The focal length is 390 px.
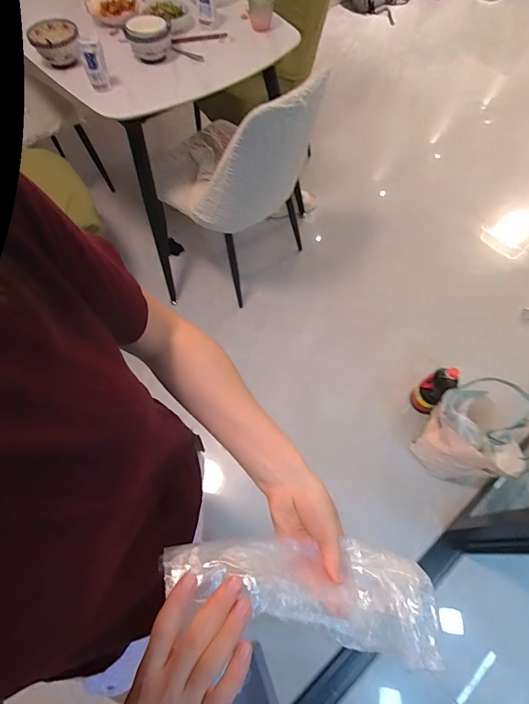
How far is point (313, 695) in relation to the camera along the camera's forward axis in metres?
1.134

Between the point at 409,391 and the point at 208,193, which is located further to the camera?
the point at 409,391

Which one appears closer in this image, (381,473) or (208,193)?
(208,193)

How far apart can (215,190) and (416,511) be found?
4.194 feet

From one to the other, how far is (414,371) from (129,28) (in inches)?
58.69

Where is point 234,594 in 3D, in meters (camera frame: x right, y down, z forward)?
(-0.023, 0.184, 0.297)

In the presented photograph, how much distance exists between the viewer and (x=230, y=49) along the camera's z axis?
3.790 feet

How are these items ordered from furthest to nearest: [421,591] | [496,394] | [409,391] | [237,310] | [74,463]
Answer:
[237,310] > [409,391] > [496,394] > [421,591] > [74,463]

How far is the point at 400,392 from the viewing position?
156.7 cm

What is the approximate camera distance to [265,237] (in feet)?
6.558

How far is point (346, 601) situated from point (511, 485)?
115.7 cm

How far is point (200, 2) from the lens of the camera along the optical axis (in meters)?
1.222

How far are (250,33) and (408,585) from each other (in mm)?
1537

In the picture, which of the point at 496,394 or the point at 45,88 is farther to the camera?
the point at 45,88

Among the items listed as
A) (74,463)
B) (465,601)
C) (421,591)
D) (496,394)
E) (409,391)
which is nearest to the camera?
(74,463)

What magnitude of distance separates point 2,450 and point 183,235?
1.889 metres

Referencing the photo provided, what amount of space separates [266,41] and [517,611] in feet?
8.890

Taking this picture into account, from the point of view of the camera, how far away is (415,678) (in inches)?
81.96

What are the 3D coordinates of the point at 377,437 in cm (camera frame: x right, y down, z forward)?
(44.3, 33.4, 153.0)

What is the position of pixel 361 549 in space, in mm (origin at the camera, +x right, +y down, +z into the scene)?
(102, 209, 413)

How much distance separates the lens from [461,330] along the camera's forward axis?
5.382 feet

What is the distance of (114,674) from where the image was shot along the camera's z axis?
1.433 ft

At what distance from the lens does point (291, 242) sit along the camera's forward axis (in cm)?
192.3
